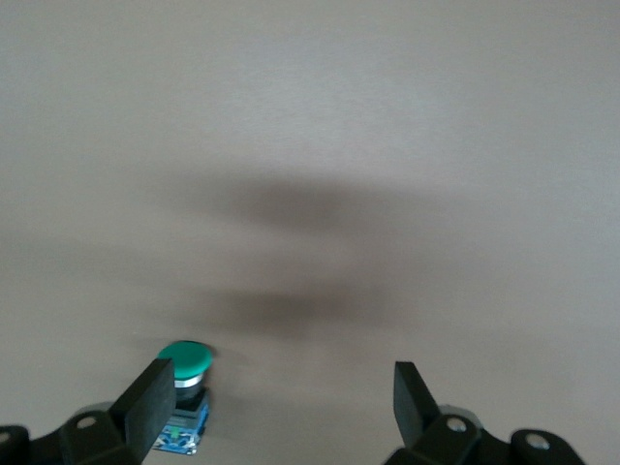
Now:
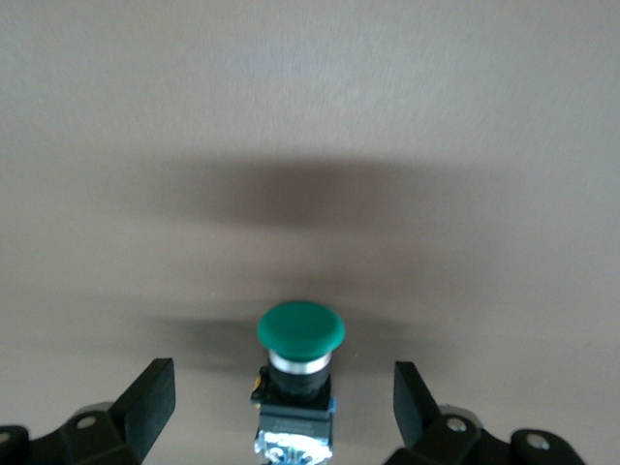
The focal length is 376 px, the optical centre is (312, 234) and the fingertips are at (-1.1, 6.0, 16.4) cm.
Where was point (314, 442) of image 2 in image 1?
[187, 432]
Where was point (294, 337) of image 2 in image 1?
[180, 364]
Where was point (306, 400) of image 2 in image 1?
[184, 404]
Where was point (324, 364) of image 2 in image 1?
[197, 381]
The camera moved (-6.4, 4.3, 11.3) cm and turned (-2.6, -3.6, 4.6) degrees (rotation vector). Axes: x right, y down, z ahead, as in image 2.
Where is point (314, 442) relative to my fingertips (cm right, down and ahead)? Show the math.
In image 1: (187, 432)
Lens distortion: small
Corrected for the turn = (187, 432) rotated by (2.6, 3.6, -4.6) degrees = (230, 416)
Shift in x = 230 - 314 = -84 px
Pixels from centre = 230 - 312 = -82 px
Depth = (focal length * move right - pixels from centre * move ahead) / shift = (376 * (-6.4) - (-82) * 11.3) / (-84) = (-2406.4 - (-926.6)) / (-84) = -1479.8 / (-84) = 17.6 cm
Right of the camera ≈ 0.1 cm
Down from the camera ≈ 9.9 cm
From the fingertips = (right, down, depth) - fingertips = (0.1, 9.9, 17.6) - (-1.1, 6.0, 16.4) = (1.2, 3.9, 1.2) cm
Between the fingers? no
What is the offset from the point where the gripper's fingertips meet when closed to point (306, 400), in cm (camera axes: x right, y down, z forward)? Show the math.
In image 1: (184, 404)
Lens distortion: small
Corrected for the turn = (184, 404) rotated by (2.6, 3.6, -4.6) degrees = (225, 389)
Shift in x = 225 - 306 = -81 px
Pixels from centre = 225 - 312 = -87 px
Depth = (focal length * move right - pixels from centre * move ahead) / shift = (376 * (-6.4) - (-87) * 11.3) / (-81) = (-2406.4 - (-983.1)) / (-81) = -1423.3 / (-81) = 17.6 cm
Right of the camera = (x - centre x) * depth / focal length = (306 - 312) * 17.6 / 376 = -0.3 cm
Down from the camera = (y - centre y) * depth / focal length = (400 - 234) * 17.6 / 376 = 7.8 cm
From the fingertips = (right, down, depth) - fingertips = (-0.3, 7.8, 17.6) - (-1.1, 6.0, 16.4) = (0.8, 1.8, 1.2) cm
Between the fingers? no
